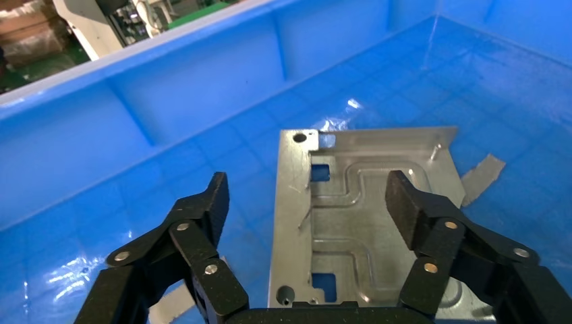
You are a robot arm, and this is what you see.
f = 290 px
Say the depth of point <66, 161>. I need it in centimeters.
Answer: Around 21.1 centimeters
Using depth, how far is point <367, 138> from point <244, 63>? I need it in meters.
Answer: Around 0.116 meters
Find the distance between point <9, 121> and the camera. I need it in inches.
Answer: Around 7.0 inches
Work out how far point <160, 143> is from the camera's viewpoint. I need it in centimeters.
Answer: Around 24.4 centimeters
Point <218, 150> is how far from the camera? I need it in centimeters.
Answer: Around 24.5 centimeters
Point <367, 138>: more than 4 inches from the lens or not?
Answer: Yes
